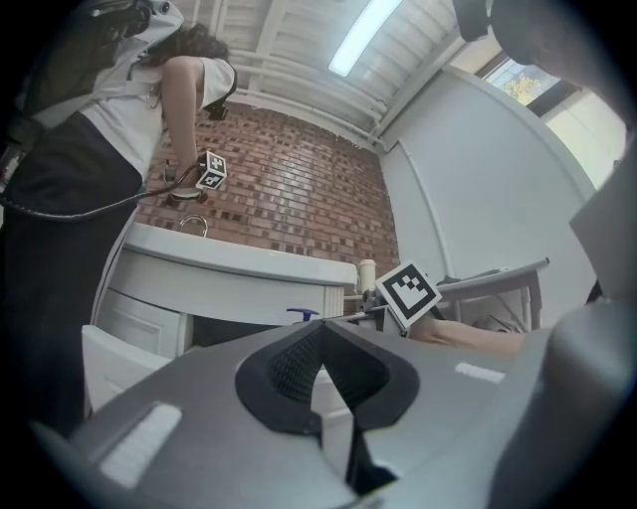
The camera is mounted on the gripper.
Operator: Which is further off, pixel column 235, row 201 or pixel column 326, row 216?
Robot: Pixel column 326, row 216.
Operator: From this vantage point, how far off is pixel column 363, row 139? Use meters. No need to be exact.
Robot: 1.63 m.
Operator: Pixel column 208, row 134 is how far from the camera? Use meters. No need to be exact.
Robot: 0.82 m.
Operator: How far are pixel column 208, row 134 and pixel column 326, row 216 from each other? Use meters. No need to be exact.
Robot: 1.14 m.
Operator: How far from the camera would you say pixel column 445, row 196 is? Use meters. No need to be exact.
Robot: 0.96 m.
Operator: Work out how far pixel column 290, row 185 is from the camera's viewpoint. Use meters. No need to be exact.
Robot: 0.97 m.
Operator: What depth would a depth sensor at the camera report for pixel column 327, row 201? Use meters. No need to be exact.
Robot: 1.07 m.
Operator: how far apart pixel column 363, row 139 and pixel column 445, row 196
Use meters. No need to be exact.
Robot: 1.28 m.
